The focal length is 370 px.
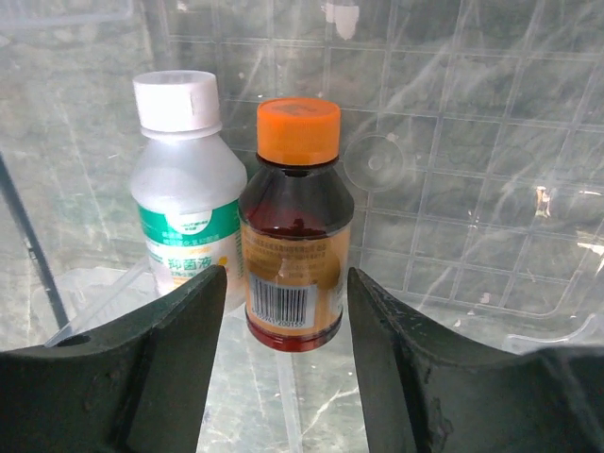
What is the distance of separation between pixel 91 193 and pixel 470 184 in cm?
19.5

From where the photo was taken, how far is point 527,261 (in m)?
0.157

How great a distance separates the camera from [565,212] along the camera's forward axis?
143mm

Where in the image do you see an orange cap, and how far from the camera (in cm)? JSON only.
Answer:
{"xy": [298, 132], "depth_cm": 11.7}

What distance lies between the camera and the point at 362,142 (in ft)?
0.493

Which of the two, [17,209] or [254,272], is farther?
[17,209]

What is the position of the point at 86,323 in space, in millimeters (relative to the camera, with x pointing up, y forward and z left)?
(-71, 277, 162)

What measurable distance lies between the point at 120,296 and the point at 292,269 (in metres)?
0.167

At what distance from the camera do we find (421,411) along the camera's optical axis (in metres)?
0.062

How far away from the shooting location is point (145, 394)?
0.238 ft

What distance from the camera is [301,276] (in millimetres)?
136

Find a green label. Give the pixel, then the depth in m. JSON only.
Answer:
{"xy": [220, 224], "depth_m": 0.144}

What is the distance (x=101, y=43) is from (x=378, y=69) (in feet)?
0.392

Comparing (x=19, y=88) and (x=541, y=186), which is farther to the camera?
(x=19, y=88)

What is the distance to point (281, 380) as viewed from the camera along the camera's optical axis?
9.76 inches

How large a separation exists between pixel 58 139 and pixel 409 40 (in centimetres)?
17.9

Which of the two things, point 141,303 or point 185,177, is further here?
point 141,303

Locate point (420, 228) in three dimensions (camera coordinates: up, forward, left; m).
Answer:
(0.000, 0.163, -0.053)

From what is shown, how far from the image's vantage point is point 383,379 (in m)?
0.087
